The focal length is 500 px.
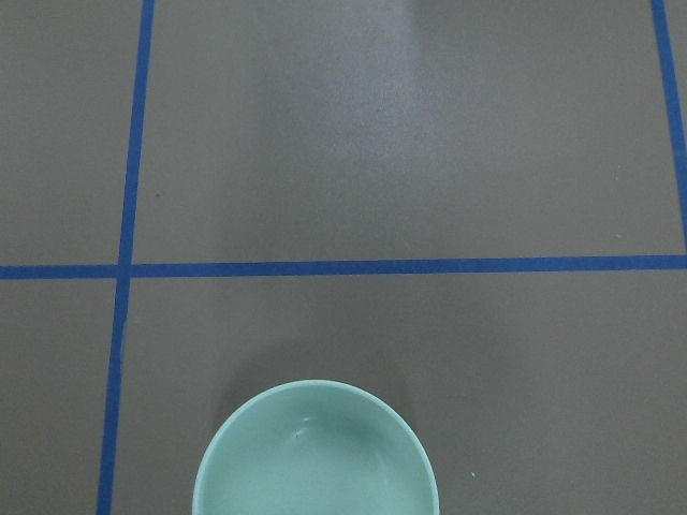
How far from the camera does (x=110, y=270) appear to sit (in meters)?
0.360

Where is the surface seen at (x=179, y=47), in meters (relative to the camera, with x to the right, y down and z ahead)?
(-0.129, -0.164, 0.390)

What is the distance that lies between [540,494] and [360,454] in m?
0.119

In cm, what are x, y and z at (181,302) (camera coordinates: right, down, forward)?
(-11.5, 3.3, 35.3)

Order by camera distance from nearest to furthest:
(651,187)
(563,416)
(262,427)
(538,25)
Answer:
(262,427) < (563,416) < (651,187) < (538,25)

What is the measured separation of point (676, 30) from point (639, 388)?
0.268m

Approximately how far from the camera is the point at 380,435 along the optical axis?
0.305 meters

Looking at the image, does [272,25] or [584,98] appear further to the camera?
[272,25]

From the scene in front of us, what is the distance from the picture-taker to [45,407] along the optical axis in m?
0.344

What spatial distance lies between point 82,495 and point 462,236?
1.030 feet

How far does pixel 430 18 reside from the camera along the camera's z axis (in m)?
0.383

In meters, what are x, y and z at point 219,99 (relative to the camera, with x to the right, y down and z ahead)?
(-0.095, -0.120, 0.380)

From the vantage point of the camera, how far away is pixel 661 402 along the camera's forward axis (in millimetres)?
325

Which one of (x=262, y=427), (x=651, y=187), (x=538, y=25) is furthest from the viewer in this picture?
(x=538, y=25)

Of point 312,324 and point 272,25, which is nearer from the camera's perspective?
point 312,324

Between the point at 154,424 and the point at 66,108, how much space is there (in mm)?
250

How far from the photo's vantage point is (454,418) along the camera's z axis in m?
0.330

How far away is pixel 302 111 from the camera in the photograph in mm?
374

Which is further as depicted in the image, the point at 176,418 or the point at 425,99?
the point at 425,99

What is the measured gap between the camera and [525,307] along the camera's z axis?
34.1 centimetres

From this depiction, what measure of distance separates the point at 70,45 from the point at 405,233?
307 mm

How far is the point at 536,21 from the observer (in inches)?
14.88

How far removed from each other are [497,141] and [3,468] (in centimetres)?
41.6
